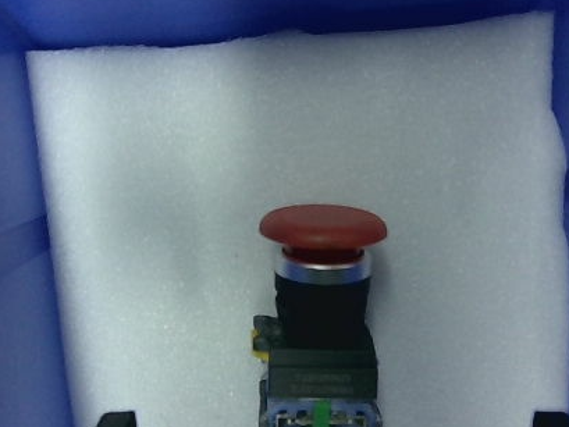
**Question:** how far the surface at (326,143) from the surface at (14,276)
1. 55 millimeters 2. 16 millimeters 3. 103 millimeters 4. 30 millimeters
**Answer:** 3

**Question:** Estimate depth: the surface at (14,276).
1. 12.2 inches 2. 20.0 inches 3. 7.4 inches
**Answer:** 3

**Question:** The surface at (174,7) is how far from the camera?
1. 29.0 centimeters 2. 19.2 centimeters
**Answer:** 2

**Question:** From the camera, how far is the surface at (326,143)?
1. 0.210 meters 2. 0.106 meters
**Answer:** 1

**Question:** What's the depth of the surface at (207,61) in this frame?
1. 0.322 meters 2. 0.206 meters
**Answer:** 2

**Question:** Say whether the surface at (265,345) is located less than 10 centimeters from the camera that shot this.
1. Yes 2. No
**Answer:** 2

